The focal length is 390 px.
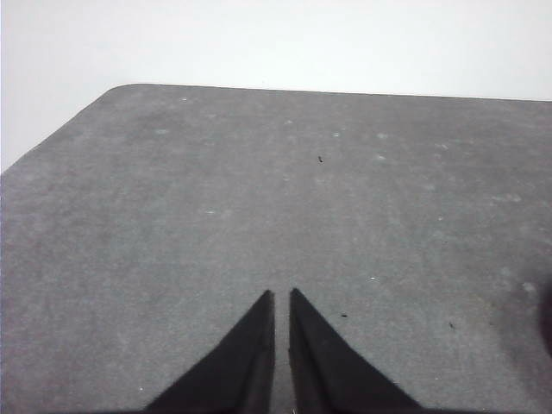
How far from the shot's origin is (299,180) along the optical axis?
42.6cm

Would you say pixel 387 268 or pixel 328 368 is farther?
pixel 387 268

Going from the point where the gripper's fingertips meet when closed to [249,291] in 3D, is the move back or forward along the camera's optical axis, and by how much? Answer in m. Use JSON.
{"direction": "forward", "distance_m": 0.161}

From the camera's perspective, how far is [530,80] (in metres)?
0.693

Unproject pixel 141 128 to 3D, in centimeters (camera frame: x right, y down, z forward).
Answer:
(-18.9, -10.6, 52.8)

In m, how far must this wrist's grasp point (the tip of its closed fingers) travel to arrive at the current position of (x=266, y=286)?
0.168

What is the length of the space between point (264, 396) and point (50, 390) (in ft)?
0.578

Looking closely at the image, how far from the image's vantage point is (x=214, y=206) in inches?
14.77

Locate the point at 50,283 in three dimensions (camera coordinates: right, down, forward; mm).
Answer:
(-166, 54, 282)

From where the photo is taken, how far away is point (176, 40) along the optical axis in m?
0.653

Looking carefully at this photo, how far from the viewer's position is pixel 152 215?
0.359 m

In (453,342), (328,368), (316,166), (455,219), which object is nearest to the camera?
(328,368)

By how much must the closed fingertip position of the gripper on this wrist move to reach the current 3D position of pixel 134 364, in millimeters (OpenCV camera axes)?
(-88, 62, 108)

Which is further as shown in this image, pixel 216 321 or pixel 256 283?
pixel 256 283

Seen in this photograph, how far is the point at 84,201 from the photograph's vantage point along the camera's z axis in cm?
37.2

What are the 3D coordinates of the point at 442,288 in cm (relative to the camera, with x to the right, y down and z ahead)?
(12.0, 6.1, 29.5)

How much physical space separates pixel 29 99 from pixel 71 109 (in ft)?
0.231

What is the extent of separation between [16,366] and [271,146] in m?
0.352

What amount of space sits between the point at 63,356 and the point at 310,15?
591mm

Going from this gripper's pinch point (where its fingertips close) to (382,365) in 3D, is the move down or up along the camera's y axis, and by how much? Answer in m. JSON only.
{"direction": "down", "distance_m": 0.066}

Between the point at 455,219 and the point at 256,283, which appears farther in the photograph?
the point at 455,219

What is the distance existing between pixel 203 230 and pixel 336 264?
119 millimetres

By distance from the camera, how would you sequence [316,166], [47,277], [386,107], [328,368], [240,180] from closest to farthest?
[328,368] < [47,277] < [240,180] < [316,166] < [386,107]

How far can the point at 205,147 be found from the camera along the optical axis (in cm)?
48.9

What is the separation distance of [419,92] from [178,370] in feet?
2.102

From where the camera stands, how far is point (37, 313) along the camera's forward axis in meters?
0.259

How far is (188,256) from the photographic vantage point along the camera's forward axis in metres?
0.312
